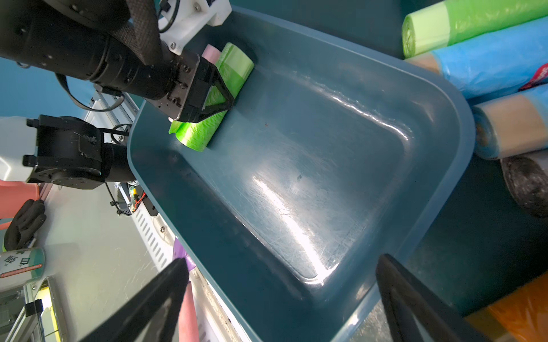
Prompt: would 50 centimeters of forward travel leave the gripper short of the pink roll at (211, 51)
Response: no

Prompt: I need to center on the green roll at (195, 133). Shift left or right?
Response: It's left for the green roll at (195, 133).

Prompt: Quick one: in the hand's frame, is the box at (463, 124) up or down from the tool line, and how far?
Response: In the end effector's frame, the vertical correction needed to align with the box at (463, 124) is 5 centimeters up.

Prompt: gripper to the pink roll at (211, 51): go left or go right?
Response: Left!

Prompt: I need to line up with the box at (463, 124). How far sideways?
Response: My estimate is 12 centimeters right.

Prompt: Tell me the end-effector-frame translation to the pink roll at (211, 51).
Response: Move the gripper 10 centimeters left, 10 centimeters up and 26 centimeters forward.

